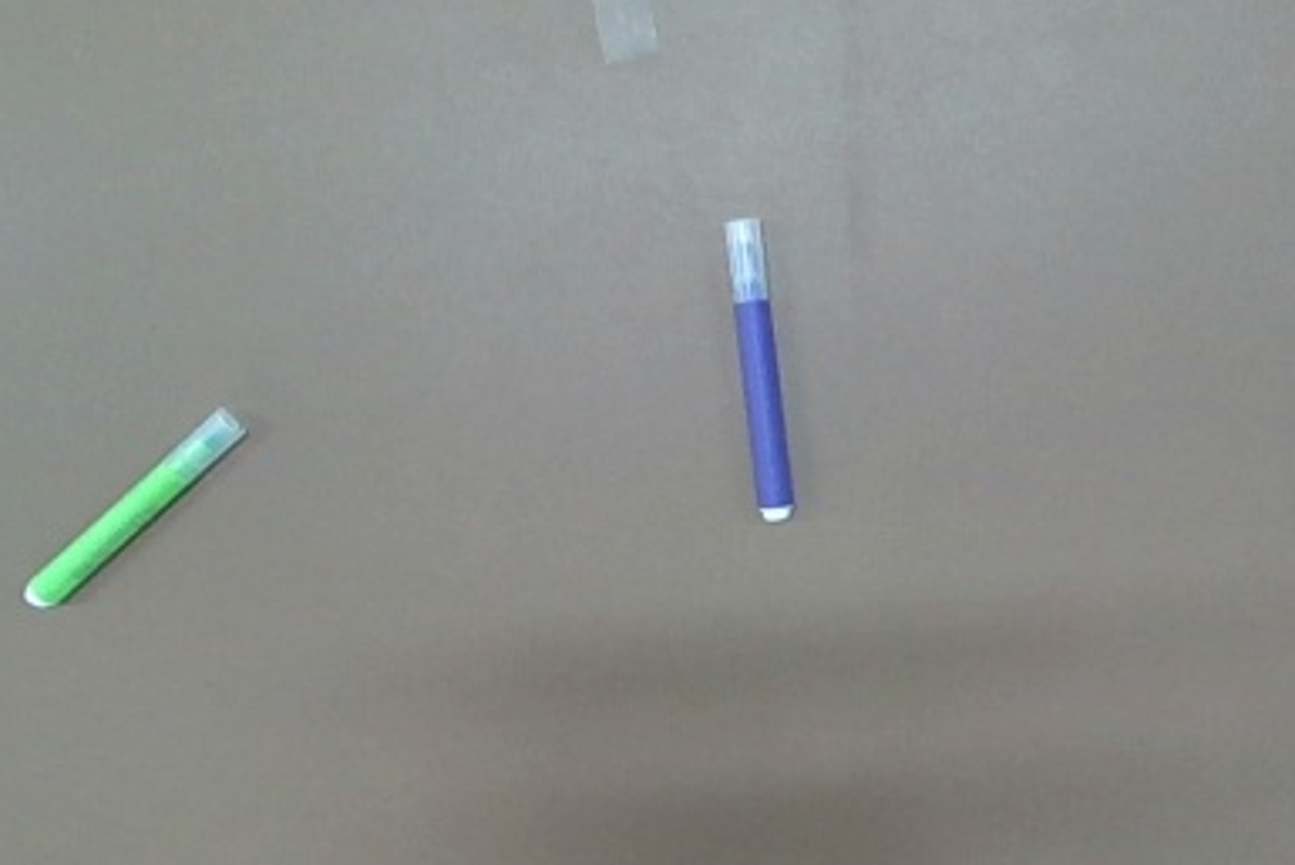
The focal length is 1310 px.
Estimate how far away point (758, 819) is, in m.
0.627
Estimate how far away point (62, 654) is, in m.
0.621
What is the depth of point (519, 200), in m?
0.568
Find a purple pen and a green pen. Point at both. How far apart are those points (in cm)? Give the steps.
Purple pen: at (745, 237), depth ~ 56.4 cm
Green pen: at (220, 432), depth ~ 59.1 cm
Offset in the image plane ~ 25.3 cm
Depth offset = 59.1 - 56.4 = 2.7 cm
Straight-line distance = sqrt(offset in the image plane**2 + depth offset**2) = sqrt(25.3**2 + 2.7**2) = 25.4 cm
